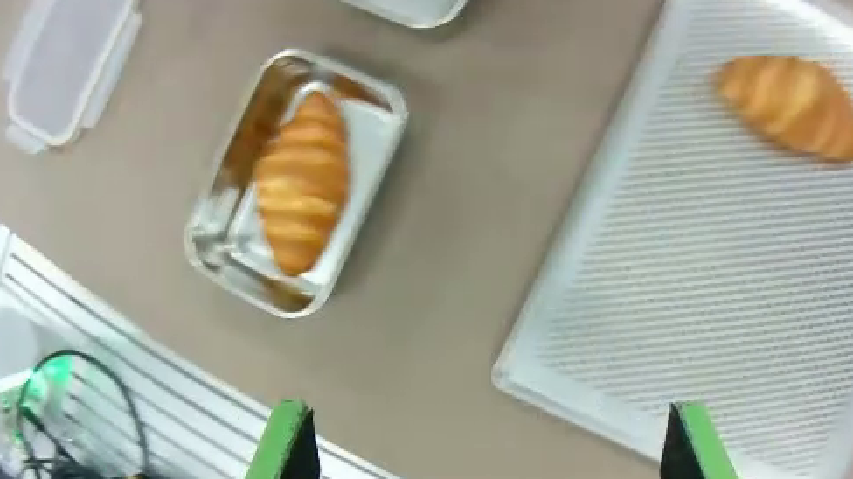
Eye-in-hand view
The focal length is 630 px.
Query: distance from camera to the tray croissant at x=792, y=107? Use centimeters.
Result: Roughly 43.2 centimeters.
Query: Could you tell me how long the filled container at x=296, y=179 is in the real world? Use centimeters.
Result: Around 19.1 centimeters, longest side.
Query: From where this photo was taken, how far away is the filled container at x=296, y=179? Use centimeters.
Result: 46.8 centimeters from the camera.
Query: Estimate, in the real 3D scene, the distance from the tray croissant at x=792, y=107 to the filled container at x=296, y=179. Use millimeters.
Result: Estimated: 382 millimeters.
